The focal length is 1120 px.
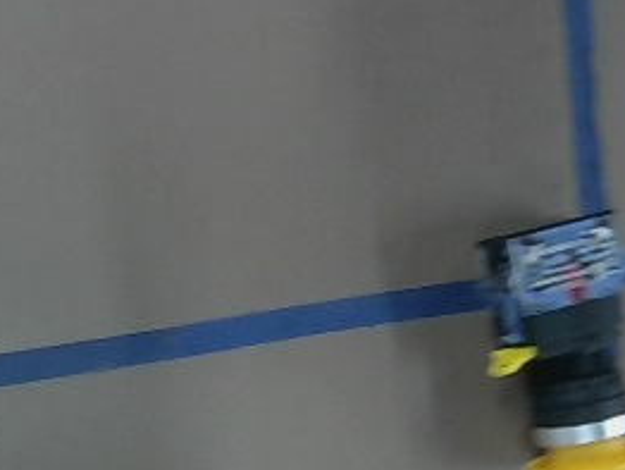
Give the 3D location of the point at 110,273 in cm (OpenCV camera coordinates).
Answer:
(-6.1, 1.1, 33.3)

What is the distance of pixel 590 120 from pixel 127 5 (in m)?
0.15

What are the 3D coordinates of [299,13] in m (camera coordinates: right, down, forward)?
(-0.005, -0.067, 0.348)

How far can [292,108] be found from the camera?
34.7 cm

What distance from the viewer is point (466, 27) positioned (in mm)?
360

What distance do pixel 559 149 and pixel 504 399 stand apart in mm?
81

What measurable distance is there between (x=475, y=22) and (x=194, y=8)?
0.287 ft

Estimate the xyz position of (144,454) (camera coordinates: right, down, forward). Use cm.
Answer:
(-5.1, 6.7, 33.4)

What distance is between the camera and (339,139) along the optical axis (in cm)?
35.0

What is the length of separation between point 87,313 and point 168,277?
0.088 ft

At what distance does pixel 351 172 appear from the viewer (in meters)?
0.35

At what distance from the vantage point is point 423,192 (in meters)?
0.36

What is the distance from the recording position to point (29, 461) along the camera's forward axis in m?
0.33

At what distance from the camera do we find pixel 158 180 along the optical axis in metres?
0.34

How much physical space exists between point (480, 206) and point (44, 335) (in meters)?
0.14

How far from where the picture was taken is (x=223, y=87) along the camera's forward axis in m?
0.34

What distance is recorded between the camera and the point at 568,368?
337mm
